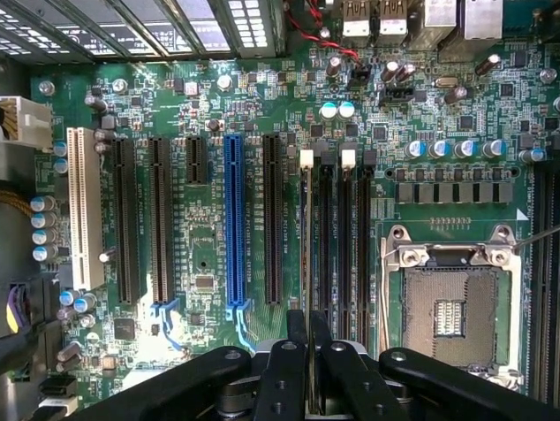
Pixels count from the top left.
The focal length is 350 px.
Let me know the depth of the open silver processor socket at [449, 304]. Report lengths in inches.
7.4 in.
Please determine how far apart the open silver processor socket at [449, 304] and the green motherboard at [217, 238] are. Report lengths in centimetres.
13.2 cm.
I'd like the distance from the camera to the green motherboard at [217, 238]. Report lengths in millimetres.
194 mm.
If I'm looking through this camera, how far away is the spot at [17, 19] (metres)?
0.147 m.
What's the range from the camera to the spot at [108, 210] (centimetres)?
19.5 cm.
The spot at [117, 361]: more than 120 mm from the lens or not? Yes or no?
Yes.
